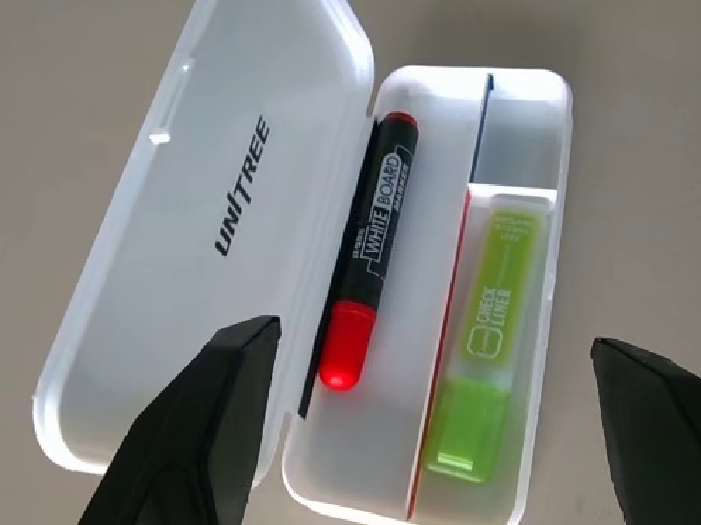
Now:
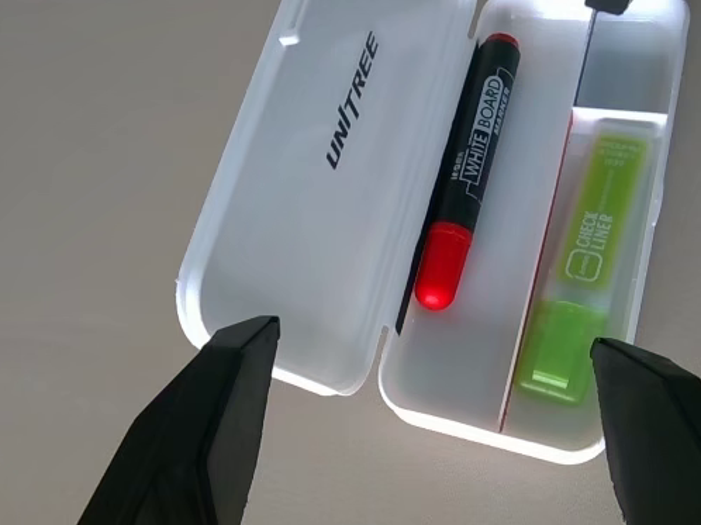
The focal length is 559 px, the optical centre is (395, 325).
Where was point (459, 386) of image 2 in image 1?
[366, 471]
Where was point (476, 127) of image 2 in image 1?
[375, 204]
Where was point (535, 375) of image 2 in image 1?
[440, 457]
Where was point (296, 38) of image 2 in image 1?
[167, 136]
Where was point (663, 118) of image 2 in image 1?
[554, 194]
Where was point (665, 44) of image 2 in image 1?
[552, 121]
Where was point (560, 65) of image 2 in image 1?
[457, 142]
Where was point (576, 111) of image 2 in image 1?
[472, 188]
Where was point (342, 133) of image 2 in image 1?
[232, 219]
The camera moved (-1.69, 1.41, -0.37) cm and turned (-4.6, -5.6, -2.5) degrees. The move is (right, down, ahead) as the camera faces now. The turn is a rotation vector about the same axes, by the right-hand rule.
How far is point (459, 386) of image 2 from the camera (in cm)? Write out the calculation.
In image 1: (366, 471)
Lens distortion: small
Corrected for the turn = (366, 471) rotated by (4.6, 5.6, 2.5) degrees = (415, 424)
Parallax in x = 415 - 459 = -44 px
Pixels from centre = 415 - 395 = 20 px
Depth = (focal length · move right - pixels from centre · move ahead) / parallax = (559 · (-1.69) - 20 · (-0.37)) / (-44) = (-944.71 - (-7.4)) / (-44) = -937.31 / (-44) = 21.3 cm
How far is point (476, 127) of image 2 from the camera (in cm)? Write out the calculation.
In image 1: (375, 204)
Lens distortion: small
Corrected for the turn = (375, 204) rotated by (4.6, 5.6, 2.5) degrees = (436, 156)
Parallax in x = 436 - 476 = -40 px
Pixels from centre = 436 - 395 = 41 px
Depth = (focal length · move right - pixels from centre · move ahead) / parallax = (559 · (-1.69) - 41 · (-0.37)) / (-40) = (-944.71 - (-15.17)) / (-40) = -929.54 / (-40) = 23.2 cm
